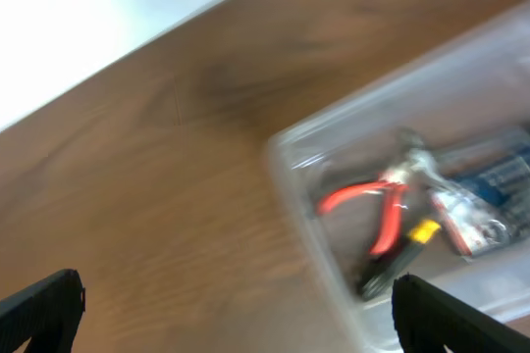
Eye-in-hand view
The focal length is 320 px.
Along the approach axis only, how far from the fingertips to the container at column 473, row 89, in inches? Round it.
11 inches or so.
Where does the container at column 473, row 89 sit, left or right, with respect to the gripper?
For the container at column 473, row 89, it's right.
